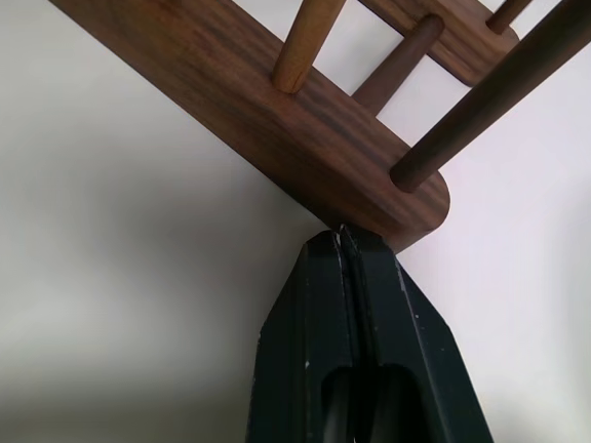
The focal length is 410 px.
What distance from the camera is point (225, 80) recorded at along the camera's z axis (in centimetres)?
9.3

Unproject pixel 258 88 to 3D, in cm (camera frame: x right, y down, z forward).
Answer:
(-0.9, -3.0, 9.2)

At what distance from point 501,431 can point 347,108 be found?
0.279 feet

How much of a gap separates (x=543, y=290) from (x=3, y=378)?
135 millimetres

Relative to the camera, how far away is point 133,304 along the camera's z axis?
0.276 ft

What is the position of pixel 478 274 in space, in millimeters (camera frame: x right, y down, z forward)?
(52, 15, 114)

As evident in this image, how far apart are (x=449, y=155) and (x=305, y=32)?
0.04 m

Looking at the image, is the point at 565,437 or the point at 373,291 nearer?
the point at 373,291

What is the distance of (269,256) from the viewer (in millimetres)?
97

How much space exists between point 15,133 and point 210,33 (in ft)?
0.16

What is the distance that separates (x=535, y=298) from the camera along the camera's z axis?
118 millimetres

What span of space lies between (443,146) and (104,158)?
7.6cm

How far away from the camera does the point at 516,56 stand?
6.3cm

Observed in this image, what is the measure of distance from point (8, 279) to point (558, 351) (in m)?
0.14

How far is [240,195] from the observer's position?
10.2cm

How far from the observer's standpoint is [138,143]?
0.10m

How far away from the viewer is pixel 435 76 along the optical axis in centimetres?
16.7

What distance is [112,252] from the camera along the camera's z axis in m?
0.09

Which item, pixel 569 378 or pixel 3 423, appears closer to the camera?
pixel 3 423

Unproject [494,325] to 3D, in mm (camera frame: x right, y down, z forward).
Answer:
(54, 28, 109)

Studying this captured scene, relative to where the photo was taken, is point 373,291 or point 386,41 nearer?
point 373,291

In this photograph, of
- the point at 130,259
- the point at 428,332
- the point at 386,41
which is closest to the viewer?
the point at 428,332

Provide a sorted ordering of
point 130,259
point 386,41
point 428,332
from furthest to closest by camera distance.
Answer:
point 386,41, point 130,259, point 428,332
